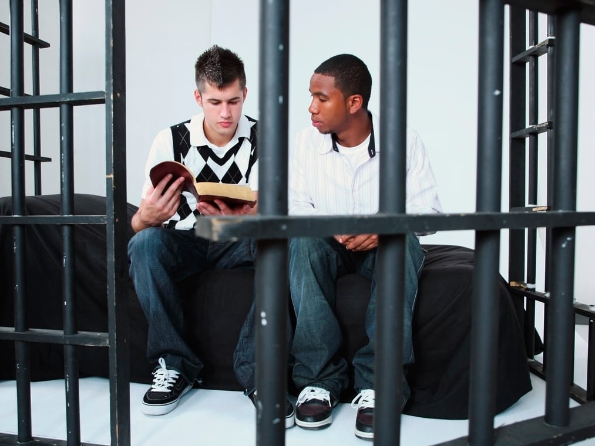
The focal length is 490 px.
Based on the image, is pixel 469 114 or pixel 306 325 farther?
pixel 469 114

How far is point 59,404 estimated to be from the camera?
125cm

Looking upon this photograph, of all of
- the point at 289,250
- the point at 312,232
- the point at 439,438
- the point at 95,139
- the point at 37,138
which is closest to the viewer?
the point at 312,232

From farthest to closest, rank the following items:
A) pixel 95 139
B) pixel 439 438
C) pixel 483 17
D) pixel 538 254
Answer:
pixel 95 139 > pixel 538 254 > pixel 439 438 > pixel 483 17

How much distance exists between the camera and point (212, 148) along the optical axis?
1.60 metres

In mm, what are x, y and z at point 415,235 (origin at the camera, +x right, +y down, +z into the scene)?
(328, 33, 1344)

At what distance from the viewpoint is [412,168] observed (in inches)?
56.5

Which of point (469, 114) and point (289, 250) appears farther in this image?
point (469, 114)

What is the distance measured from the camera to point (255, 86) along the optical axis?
3016 millimetres

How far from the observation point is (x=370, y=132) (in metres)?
1.57

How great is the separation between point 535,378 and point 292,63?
7.29 ft

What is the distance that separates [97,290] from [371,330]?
0.83 metres

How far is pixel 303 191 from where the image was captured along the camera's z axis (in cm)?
158

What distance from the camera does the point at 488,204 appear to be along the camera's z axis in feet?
1.74

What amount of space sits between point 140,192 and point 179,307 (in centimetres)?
208

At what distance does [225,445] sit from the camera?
3.36 ft

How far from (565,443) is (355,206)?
41.0 inches

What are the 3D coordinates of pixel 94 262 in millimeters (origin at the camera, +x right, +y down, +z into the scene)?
(-617, 120, 1479)

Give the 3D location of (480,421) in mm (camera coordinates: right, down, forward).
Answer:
(201, 218, 532)

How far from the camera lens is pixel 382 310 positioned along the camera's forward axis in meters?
0.49

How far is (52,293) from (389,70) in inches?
52.8

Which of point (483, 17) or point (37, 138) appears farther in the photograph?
point (37, 138)

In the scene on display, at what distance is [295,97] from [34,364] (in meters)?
2.12
